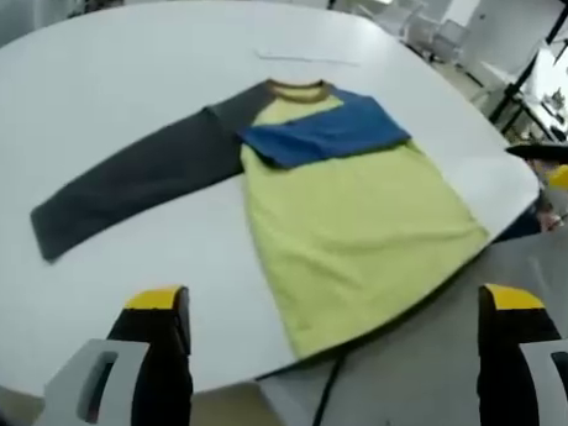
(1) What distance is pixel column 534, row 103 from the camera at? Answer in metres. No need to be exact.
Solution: 0.60 metres.
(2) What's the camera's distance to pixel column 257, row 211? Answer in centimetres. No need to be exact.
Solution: 30 centimetres.
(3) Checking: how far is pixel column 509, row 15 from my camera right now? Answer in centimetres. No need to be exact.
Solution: 219 centimetres.
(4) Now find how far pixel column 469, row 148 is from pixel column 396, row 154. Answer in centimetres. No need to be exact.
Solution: 27 centimetres.
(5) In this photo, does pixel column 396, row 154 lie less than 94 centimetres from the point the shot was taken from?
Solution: Yes.
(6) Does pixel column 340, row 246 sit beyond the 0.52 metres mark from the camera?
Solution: No.
